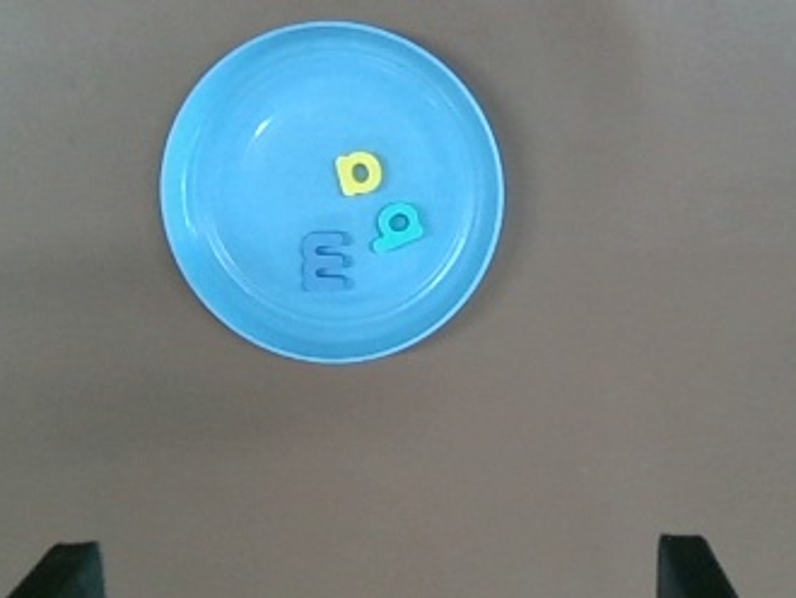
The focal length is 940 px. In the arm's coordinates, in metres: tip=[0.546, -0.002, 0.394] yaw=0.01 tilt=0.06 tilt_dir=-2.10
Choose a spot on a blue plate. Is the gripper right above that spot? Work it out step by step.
Blue plate: pixel (331, 186)
Where the gripper would land: (448, 213)
Gap right in the image ≈ -0.070 m
Gap up in the image ≈ 0.018 m
Image right, in the arm's axes = (cos(yaw), sin(yaw)) = (cos(0.01), sin(0.01)) = (1.000, 0.010)
Image up, in the arm's axes = (-sin(yaw), cos(yaw)) = (-0.010, 1.000)
Move = gap right × image right + gap up × image up = -0.070 × (1.000, 0.010) + 0.018 × (-0.010, 1.000) = (-0.070, 0.017) m
Goal = tip + move = (0.546, -0.002) + (-0.070, 0.017) = (0.476, 0.015) m
Distance to move = √((-0.070)² + 0.017²) = 0.072 m
Lined up (within 0.02 m)? 0.072 ≥ 0.02, so no
